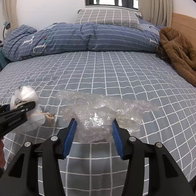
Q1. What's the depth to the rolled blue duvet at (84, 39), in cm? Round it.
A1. 56

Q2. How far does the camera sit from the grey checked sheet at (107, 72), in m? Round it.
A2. 0.41

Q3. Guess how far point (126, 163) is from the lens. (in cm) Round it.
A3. 16

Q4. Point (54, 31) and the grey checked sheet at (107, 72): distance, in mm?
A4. 559

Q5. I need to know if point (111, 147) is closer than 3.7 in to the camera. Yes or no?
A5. No

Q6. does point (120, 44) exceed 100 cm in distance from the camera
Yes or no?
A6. No

